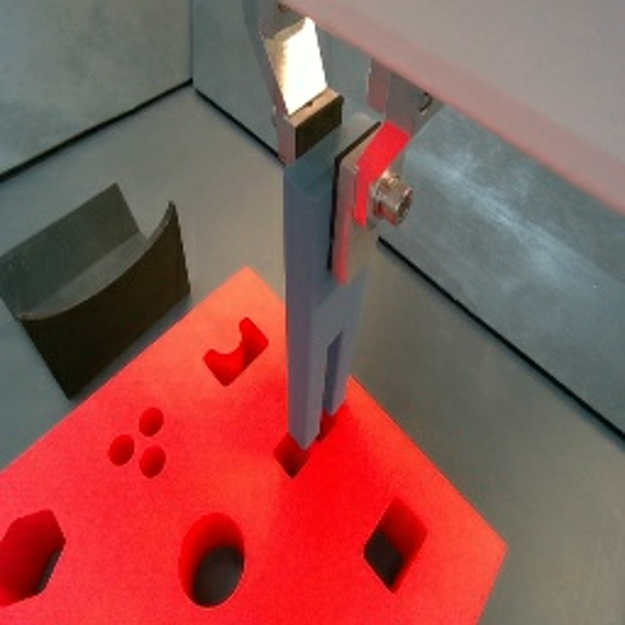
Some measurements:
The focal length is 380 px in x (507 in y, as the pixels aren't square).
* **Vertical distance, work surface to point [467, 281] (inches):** 0.6
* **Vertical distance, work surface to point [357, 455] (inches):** 1.9
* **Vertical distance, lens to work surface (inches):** 10.7
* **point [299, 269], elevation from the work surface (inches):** 6.5
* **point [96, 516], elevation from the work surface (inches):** 1.9
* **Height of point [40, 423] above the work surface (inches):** 0.0
